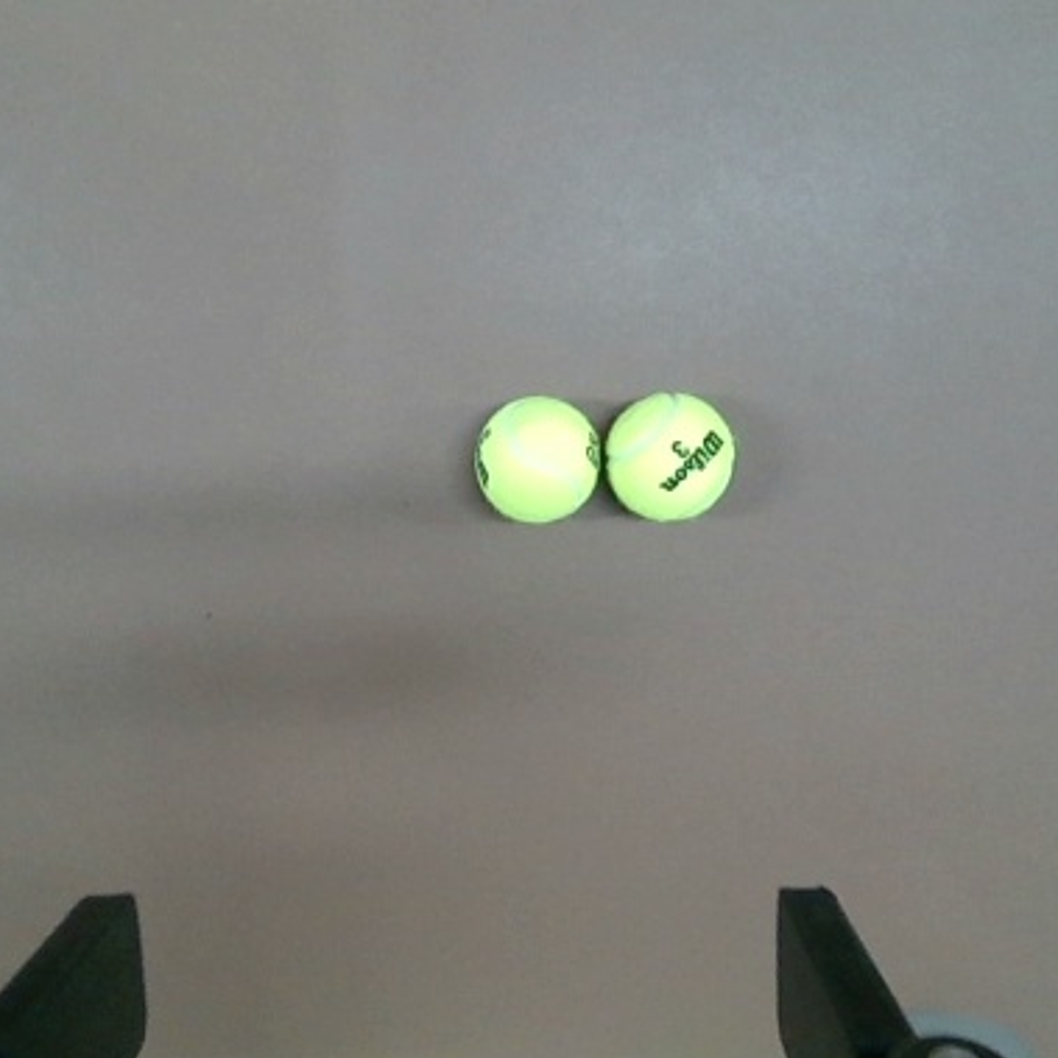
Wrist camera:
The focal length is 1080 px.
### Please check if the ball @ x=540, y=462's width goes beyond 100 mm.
No.

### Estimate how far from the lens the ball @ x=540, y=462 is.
Roughly 557 mm.

